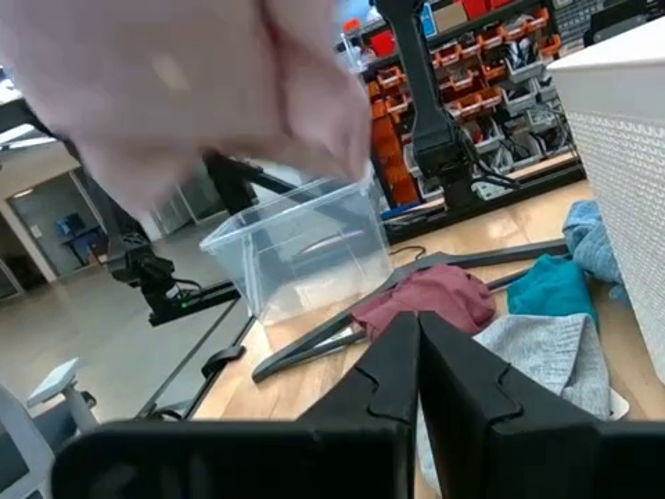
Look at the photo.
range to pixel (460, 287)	45 cm
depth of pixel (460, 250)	64 cm
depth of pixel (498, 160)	262 cm
